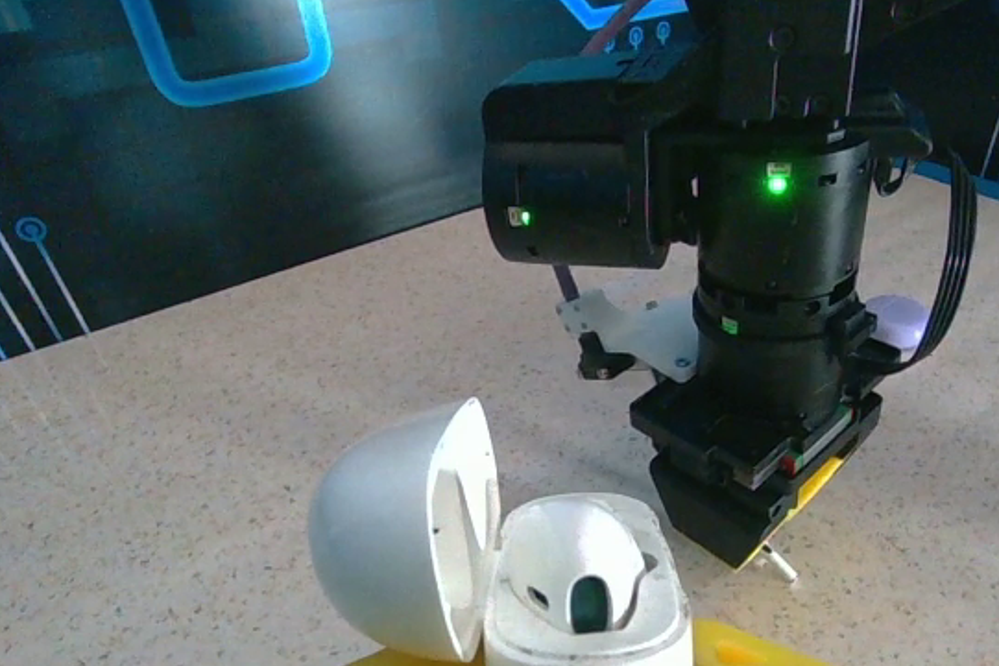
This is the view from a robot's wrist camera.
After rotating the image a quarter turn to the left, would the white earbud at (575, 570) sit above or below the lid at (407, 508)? above
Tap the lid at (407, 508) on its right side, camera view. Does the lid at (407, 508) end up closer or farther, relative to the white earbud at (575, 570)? farther
